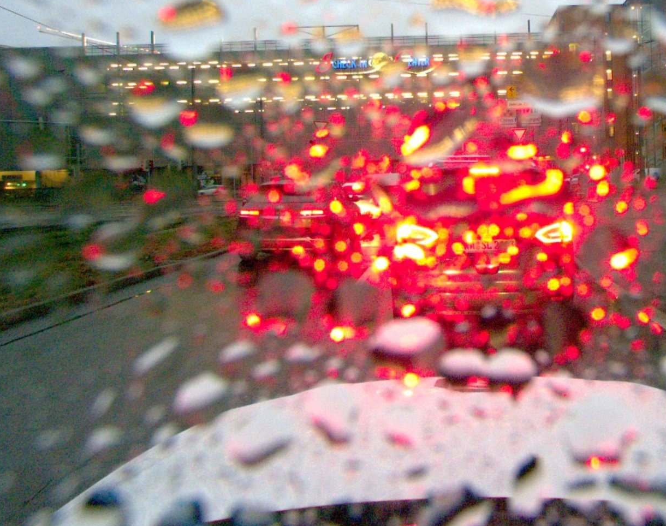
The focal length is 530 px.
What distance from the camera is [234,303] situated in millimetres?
10768

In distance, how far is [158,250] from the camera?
40.5ft

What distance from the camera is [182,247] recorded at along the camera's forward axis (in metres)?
13.0

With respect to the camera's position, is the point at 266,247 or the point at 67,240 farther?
the point at 67,240

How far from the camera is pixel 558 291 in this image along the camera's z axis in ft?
14.9

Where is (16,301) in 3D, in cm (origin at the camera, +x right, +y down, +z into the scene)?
(-363, 35, 777)

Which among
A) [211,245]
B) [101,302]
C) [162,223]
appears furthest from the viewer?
[162,223]

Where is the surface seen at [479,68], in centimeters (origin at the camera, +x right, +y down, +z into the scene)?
(727, -961, 2486)

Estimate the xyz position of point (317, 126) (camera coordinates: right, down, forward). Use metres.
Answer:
(-0.62, -6.57, 26.21)

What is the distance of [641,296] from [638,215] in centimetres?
1047

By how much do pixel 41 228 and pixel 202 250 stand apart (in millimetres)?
12144

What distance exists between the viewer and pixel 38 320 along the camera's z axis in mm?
7234

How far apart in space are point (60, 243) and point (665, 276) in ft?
46.4

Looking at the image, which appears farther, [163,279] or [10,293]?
[163,279]

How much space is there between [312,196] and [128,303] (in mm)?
3858

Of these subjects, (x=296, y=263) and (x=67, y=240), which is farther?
(x=67, y=240)

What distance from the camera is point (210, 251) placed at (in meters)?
12.3

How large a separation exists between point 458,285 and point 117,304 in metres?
5.32

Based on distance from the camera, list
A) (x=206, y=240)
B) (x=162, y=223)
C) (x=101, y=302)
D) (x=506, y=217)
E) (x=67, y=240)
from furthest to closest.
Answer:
(x=162, y=223)
(x=67, y=240)
(x=206, y=240)
(x=101, y=302)
(x=506, y=217)

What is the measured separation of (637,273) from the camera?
7515mm

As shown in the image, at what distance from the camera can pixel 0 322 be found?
23.0 ft

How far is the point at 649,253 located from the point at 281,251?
6857 mm

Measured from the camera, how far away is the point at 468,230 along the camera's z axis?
4684mm
